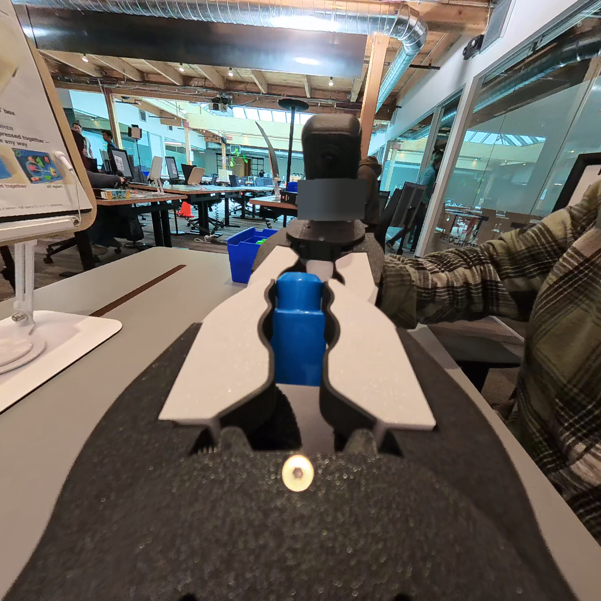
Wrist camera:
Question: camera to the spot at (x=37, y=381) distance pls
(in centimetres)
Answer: 27.8 centimetres

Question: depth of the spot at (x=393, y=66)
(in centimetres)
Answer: 369.7 centimetres

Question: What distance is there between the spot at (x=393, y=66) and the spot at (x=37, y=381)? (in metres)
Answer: 5.178 metres

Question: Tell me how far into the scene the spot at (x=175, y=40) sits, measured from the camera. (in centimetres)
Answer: 344.7 centimetres

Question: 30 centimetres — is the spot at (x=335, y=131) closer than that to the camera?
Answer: yes

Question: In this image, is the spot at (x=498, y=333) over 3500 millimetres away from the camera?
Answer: no

